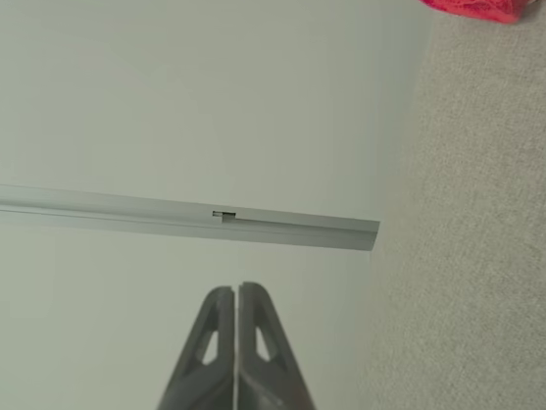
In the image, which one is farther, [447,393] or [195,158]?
[195,158]

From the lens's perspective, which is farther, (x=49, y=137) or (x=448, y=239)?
(x=49, y=137)

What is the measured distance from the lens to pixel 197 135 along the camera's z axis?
27.53 inches

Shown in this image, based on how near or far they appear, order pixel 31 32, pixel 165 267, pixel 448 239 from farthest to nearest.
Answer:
pixel 165 267 > pixel 31 32 > pixel 448 239

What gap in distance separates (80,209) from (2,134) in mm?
151

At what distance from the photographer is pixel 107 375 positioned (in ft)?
2.699

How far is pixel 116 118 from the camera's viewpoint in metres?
0.680

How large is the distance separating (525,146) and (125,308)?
0.692 metres

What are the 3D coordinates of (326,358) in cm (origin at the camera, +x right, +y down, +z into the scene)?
(9.6, 27.5, 85.3)

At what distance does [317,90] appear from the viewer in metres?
0.696

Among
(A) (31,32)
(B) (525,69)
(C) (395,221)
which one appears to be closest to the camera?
(B) (525,69)

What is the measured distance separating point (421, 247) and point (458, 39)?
135 millimetres

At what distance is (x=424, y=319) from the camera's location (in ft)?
0.995

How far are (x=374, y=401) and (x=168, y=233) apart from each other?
474mm

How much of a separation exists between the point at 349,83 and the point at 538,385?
0.556 meters

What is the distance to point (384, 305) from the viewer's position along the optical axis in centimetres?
37.6

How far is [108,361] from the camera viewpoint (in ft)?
2.675

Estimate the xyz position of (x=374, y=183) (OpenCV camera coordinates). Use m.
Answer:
(0.151, -0.030, 0.749)

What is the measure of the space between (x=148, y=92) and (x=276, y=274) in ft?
1.131

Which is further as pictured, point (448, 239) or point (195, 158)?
point (195, 158)

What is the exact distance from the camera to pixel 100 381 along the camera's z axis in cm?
82.5

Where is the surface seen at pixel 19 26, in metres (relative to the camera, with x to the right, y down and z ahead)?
(-0.336, -0.236, 0.632)

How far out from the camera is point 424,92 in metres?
0.373
